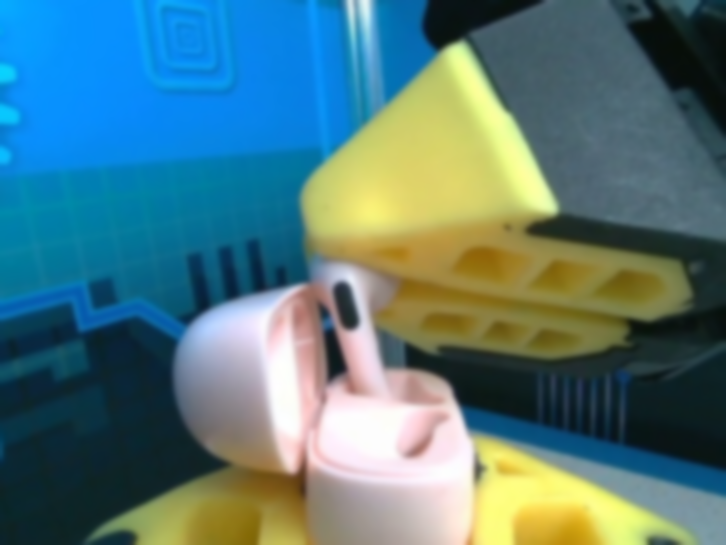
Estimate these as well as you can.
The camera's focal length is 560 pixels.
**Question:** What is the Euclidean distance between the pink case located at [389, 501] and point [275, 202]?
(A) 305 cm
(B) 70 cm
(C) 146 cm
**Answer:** B

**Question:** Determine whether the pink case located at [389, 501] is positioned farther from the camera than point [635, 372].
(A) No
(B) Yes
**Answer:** A

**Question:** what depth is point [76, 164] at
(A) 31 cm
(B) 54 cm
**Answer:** B

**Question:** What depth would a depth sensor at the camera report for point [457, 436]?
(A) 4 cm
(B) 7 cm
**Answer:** B

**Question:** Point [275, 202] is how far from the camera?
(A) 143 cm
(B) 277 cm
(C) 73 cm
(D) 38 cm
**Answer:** C

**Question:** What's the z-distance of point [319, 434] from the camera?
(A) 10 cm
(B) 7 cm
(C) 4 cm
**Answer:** B

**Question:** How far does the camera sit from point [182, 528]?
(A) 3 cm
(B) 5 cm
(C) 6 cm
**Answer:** C

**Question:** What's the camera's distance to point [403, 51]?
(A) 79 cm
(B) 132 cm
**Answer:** A

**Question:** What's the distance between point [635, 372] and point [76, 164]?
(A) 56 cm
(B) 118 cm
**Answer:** A

